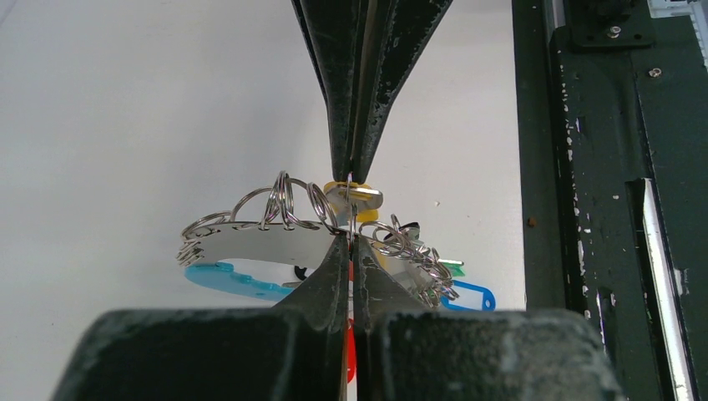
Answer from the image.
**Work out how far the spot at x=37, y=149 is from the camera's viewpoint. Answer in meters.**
0.414

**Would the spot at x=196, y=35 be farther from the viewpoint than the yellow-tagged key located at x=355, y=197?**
Yep

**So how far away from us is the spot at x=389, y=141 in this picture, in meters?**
0.347

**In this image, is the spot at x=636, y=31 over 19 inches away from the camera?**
Nope

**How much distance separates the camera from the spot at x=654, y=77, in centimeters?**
32.2

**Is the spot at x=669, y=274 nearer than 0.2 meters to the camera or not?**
Nope

